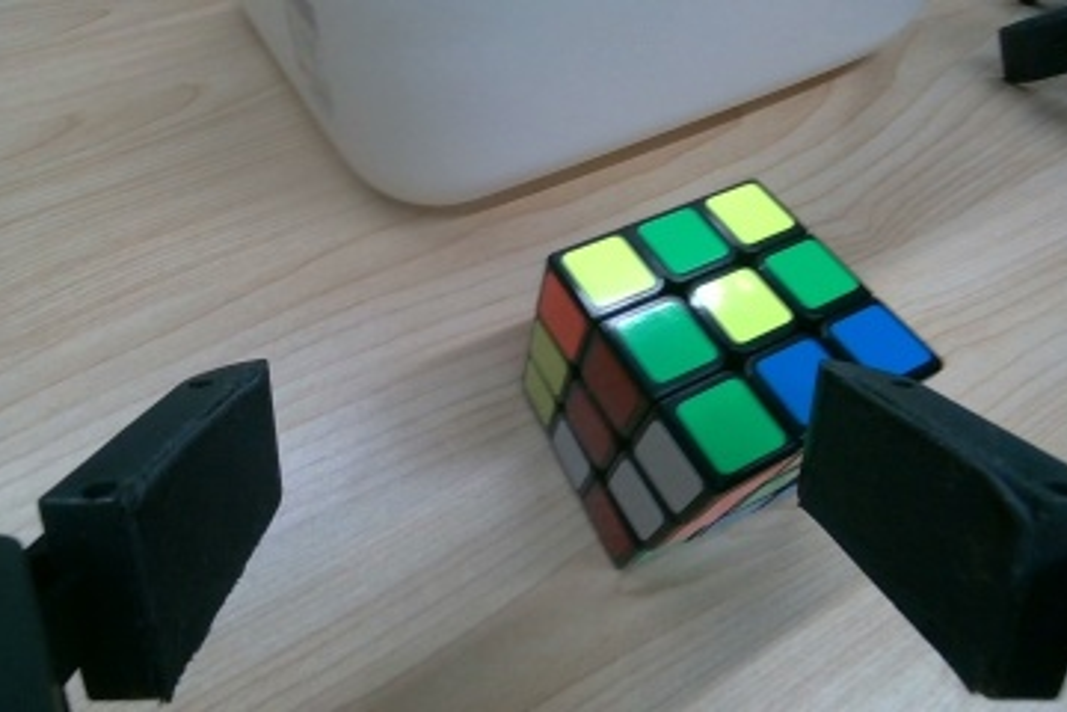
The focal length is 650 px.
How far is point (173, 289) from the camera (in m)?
0.188
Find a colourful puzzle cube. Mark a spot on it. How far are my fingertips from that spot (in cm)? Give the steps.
Where the fingertips would meet: at (532, 399), depth ≈ 11.4 cm
Colourful puzzle cube: at (700, 304), depth ≈ 12.5 cm
Ahead = object depth - fingertip depth = 12.5 - 11.4 = 1.1 cm
Right of the fingertips ≈ 3.4 cm
Down from the fingertips ≈ -1.8 cm
Straight-line distance = √(ahead² + right² + down²) = √(1.1² + 3.4² + (-1.8)²) = 4.0 cm
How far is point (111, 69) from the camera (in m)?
0.240
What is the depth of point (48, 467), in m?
0.157
